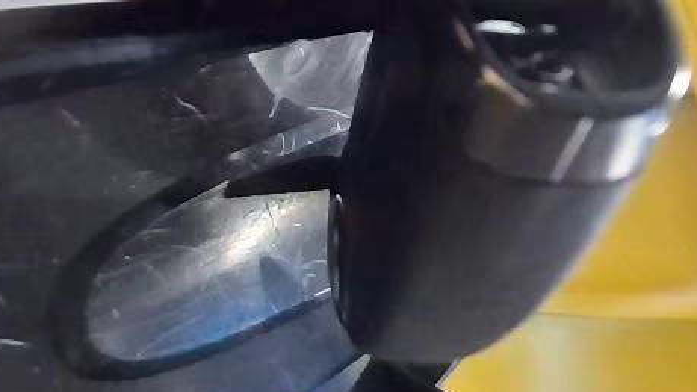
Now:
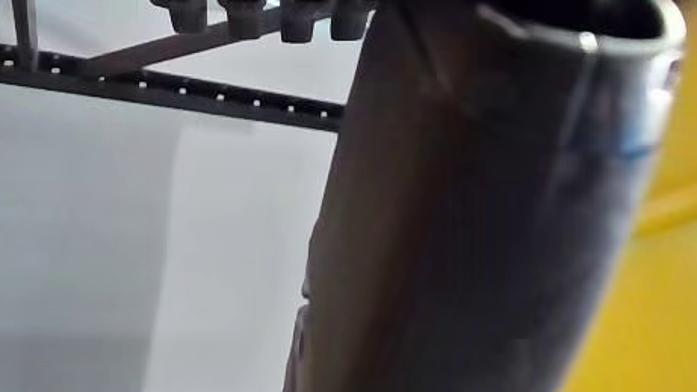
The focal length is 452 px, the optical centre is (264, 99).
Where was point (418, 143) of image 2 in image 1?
on the gripper
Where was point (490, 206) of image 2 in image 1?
on the gripper
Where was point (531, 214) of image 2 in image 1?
on the gripper
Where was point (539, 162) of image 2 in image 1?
on the gripper
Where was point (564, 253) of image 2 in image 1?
on the gripper
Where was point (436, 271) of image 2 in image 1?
on the gripper
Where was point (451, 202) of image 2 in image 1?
on the gripper
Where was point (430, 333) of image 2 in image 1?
on the gripper
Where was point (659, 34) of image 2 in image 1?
on the gripper
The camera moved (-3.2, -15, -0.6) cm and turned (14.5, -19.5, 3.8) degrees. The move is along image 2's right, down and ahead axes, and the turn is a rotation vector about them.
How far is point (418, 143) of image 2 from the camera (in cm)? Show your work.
Match in image 1: it moves with the camera, so can't triangulate
Estimated depth ≈ 4.8 cm
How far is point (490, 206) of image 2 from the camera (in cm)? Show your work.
Match in image 1: it moves with the camera, so can't triangulate
Estimated depth ≈ 4.5 cm
